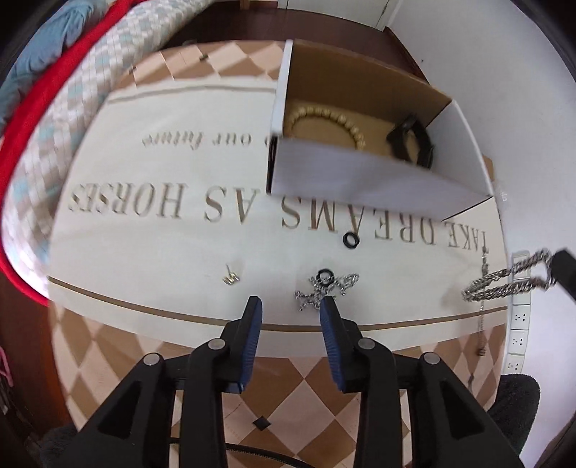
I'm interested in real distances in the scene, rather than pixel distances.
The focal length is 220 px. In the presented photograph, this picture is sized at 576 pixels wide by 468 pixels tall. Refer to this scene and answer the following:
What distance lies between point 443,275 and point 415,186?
0.106 meters

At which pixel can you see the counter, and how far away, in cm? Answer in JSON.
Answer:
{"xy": [151, 234], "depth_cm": 14.9}

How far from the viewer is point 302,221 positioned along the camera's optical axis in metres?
0.168

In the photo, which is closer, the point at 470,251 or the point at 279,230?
the point at 279,230

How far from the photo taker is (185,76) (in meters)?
0.187

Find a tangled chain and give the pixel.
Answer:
(324, 288)

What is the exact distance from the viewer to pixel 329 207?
0.174 metres

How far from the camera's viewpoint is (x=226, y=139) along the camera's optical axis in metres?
0.175

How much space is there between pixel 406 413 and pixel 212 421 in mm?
207

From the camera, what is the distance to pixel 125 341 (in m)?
0.127

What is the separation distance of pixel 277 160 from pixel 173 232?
0.315 ft

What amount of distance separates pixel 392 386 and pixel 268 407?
0.123 meters

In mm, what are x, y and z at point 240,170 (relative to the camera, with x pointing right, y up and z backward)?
(-40, 60, -170)

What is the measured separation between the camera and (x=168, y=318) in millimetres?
138

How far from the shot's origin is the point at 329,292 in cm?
16.0

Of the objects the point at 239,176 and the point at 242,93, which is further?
the point at 242,93

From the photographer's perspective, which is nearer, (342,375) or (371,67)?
(342,375)

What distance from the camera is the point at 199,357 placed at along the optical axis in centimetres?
6.7

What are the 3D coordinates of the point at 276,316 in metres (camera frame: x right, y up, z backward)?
(-0.010, -0.051, -0.151)

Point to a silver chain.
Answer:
(504, 281)
